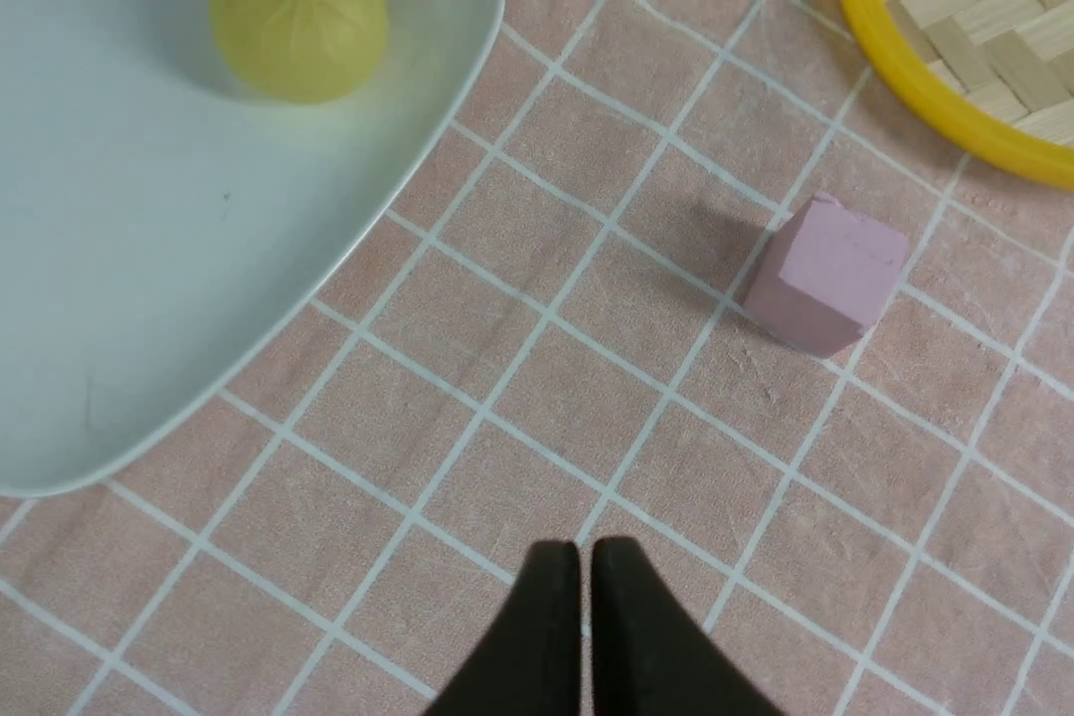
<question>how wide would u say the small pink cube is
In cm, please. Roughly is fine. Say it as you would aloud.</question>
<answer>four centimetres</answer>
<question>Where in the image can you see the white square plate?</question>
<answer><89, 259></answer>
